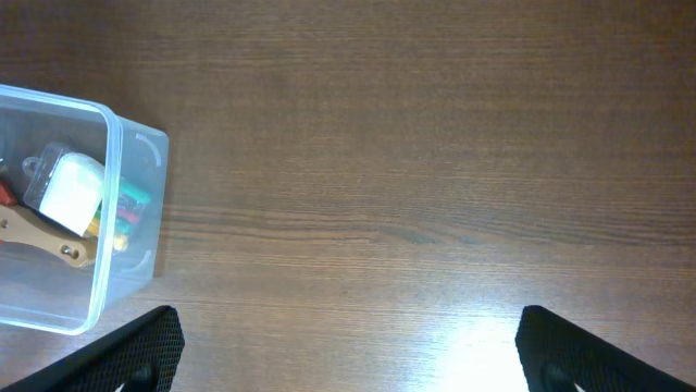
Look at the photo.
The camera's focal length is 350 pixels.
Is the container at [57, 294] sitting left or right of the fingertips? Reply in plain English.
With the gripper as reference, the container at [57, 294] sits to the left.

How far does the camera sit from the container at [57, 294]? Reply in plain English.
Looking through the camera, the container at [57, 294] is about 38.2 cm away.

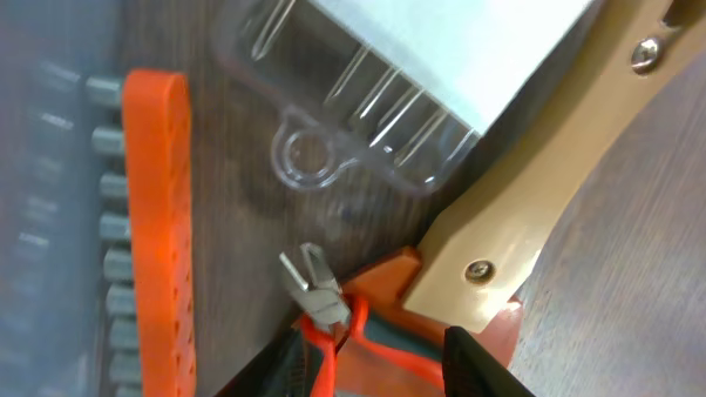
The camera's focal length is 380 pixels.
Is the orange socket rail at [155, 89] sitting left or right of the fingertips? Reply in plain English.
With the gripper as reference, the orange socket rail at [155, 89] sits to the left.

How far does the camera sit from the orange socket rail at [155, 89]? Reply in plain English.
Looking through the camera, the orange socket rail at [155, 89] is about 9.7 cm away.

